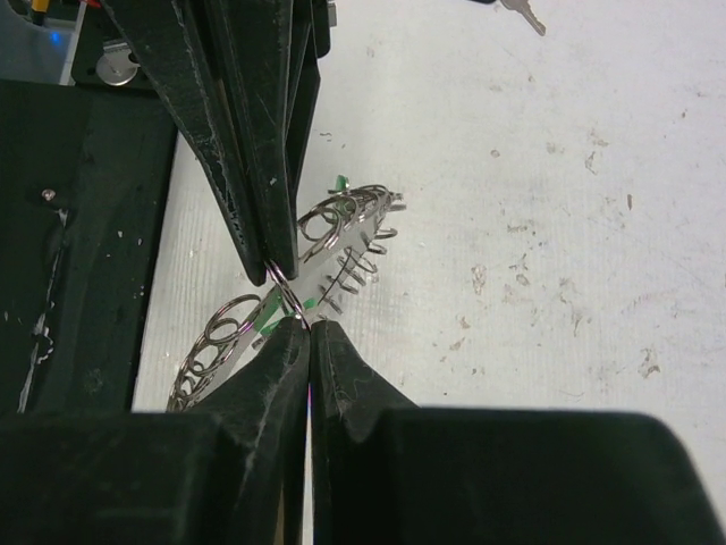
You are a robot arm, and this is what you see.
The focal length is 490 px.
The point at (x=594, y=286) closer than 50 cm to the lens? yes
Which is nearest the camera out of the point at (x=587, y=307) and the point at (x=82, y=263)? point at (x=82, y=263)
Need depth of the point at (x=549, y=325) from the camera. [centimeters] 35.9
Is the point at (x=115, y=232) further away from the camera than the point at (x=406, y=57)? no
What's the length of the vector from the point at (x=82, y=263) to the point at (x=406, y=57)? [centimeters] 29.0
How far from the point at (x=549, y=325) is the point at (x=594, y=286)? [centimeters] 4.7
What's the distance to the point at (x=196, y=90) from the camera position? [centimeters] 11.8
